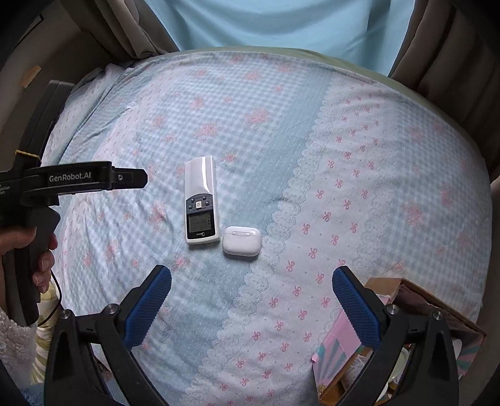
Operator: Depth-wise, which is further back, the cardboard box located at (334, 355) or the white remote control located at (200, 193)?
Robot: The white remote control
